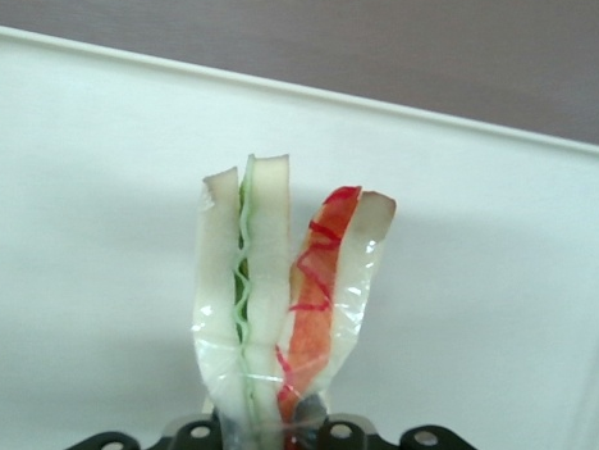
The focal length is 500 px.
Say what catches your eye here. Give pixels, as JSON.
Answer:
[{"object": "clear-wrapped sandwich", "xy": [284, 305]}]

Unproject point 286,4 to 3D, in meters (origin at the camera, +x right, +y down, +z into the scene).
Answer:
(-0.006, -0.103, 0.234)

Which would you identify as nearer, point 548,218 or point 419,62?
point 419,62

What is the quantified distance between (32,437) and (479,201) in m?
0.265

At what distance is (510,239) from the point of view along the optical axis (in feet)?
0.885

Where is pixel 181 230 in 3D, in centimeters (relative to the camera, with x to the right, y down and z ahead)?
(-5.8, 0.3, 24.7)

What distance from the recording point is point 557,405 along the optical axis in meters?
0.295

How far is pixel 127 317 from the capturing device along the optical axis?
252 mm

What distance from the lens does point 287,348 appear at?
127 millimetres

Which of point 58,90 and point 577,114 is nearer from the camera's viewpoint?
point 58,90

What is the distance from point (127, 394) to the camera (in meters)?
0.259

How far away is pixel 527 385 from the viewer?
0.290 metres

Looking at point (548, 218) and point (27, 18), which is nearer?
point (27, 18)

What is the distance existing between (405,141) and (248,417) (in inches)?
6.73

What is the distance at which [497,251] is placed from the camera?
27.0 cm

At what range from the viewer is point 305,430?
0.123 metres

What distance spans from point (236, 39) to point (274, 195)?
0.430ft
